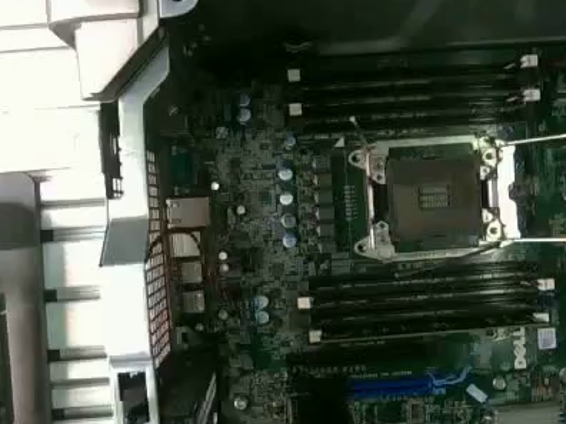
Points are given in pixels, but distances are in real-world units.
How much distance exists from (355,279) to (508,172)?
0.115 m

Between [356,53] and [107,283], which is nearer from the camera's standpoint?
[107,283]

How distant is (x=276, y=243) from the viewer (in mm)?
353

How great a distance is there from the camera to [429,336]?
35.4 centimetres

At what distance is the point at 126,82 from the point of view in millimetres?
216

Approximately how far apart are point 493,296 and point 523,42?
6.29 inches

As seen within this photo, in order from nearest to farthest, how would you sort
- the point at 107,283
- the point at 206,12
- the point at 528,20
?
the point at 107,283
the point at 206,12
the point at 528,20

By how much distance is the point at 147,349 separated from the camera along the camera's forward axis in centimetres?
20.2

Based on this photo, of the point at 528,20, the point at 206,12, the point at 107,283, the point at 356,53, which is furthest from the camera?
the point at 356,53

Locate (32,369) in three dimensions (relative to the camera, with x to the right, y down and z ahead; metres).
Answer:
(-0.165, 0.104, 0.366)

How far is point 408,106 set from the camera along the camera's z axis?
1.158 feet

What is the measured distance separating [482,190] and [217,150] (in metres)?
0.168

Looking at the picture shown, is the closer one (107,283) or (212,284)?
(107,283)

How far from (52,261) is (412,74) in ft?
0.861

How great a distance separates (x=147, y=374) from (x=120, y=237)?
0.169 feet

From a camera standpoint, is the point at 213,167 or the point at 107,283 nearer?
the point at 107,283

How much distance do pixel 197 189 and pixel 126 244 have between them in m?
0.140

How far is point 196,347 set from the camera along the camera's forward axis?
341 mm

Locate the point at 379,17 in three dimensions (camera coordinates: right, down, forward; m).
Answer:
(0.049, -0.099, 0.289)

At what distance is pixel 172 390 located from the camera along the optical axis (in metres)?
0.269

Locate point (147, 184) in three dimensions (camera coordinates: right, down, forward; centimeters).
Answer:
(-5.2, -1.0, 21.9)

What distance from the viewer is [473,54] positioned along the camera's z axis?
1.157 ft

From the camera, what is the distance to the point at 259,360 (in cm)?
35.4
